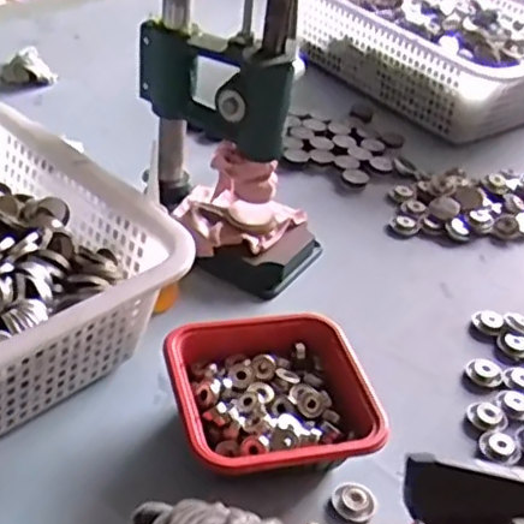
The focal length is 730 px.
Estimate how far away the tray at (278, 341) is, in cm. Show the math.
Opposite edges: (174, 397), (377, 397)
Actual span ≈ 16.5 cm
Span in pixels = 377 - 174 = 203 px
Depth = focal length · actual span / span in pixels = 730 · 16.5 / 203 = 59.3 cm
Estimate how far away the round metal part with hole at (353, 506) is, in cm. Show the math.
Opposite edges: (329, 503), (377, 503)
Actual span ≈ 3.8 cm
Span in pixels = 377 - 329 = 48 px
Depth = focal length · actual span / span in pixels = 730 · 3.8 / 48 = 57.8 cm
